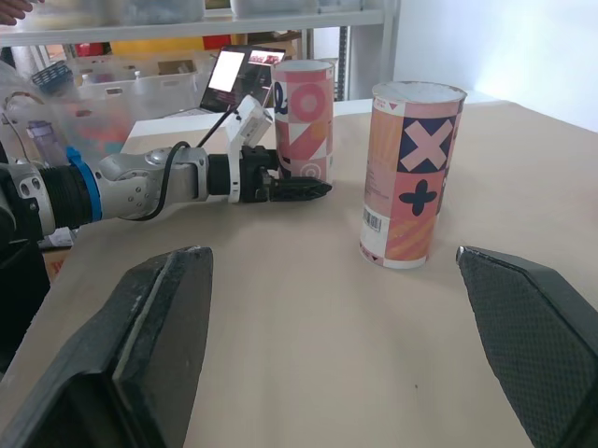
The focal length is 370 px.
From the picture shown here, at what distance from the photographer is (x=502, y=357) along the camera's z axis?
3.21 inches

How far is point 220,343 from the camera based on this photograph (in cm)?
25.1

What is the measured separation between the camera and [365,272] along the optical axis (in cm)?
30.6

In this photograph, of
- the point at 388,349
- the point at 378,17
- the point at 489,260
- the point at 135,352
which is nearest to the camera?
the point at 135,352

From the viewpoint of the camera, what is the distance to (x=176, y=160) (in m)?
0.373

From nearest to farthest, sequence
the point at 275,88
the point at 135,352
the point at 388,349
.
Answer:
the point at 135,352, the point at 388,349, the point at 275,88

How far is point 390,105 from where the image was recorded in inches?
9.88

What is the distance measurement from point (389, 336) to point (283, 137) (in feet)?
0.769

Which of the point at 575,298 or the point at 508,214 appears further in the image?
the point at 508,214

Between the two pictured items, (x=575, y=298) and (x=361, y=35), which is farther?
(x=361, y=35)

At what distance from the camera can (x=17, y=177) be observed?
0.297 metres

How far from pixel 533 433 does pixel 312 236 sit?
0.946 ft

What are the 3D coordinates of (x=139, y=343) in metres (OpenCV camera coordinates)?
(-0.026, 0.019, 0.058)

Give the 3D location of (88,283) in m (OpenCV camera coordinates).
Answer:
(-0.182, 0.050, 0.308)

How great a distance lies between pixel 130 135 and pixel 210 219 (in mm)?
395

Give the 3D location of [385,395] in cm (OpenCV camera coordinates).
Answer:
(5.0, 10.1, 21.5)

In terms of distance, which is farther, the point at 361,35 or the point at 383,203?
the point at 361,35

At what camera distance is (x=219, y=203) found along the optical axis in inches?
16.35

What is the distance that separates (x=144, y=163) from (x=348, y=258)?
22.2 centimetres

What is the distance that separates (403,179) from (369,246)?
7.4cm

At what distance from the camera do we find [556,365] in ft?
0.211

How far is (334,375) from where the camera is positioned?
0.228m

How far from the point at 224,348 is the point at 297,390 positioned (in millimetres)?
59
